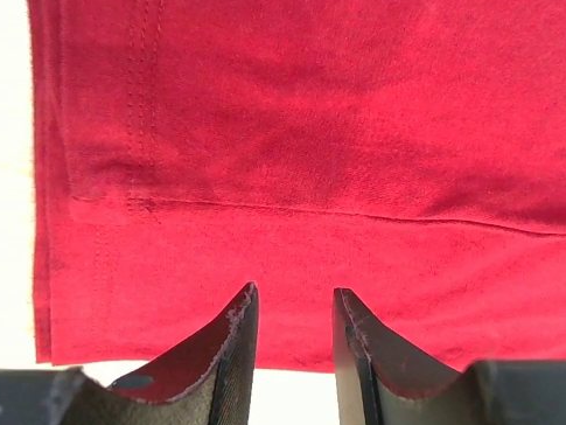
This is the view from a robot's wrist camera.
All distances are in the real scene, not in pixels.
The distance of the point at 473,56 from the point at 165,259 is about 14.2 cm.
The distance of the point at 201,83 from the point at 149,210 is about 5.0 cm.
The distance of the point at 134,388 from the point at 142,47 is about 12.0 cm.
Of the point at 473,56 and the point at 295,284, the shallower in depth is the point at 473,56.
